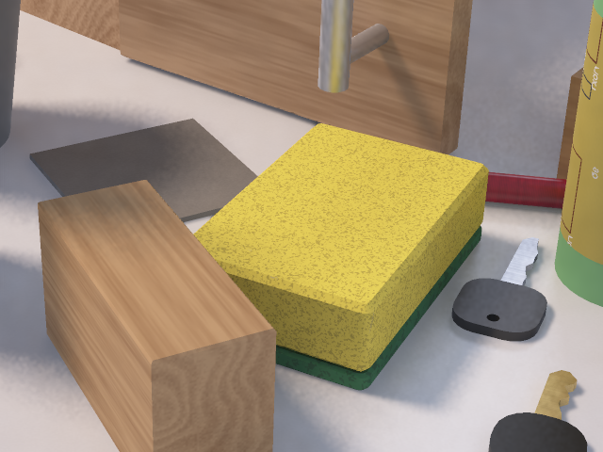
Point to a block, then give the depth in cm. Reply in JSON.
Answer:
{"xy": [154, 326], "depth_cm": 34.3}

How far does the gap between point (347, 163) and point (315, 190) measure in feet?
0.072

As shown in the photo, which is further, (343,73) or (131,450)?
(343,73)

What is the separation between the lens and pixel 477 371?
410 millimetres

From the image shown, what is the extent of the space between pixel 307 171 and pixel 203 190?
0.056 metres

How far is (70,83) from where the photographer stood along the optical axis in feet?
1.875

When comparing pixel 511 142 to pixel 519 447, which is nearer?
pixel 519 447

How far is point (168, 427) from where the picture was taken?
343mm

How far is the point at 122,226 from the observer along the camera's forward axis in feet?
1.260

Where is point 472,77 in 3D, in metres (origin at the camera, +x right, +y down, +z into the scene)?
(0.072, -0.063, 0.590)

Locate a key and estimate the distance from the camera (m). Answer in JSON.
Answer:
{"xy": [503, 301], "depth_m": 0.436}

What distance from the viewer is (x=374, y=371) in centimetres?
40.1

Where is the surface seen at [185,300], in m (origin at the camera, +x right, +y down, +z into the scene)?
(-0.030, 0.019, 0.353)

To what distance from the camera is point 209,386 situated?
0.343m

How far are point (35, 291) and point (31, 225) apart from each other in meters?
0.041

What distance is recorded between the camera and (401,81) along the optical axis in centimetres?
51.2

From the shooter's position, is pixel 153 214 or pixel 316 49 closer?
pixel 153 214

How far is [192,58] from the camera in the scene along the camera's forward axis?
0.568 m

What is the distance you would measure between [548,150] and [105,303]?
236 millimetres
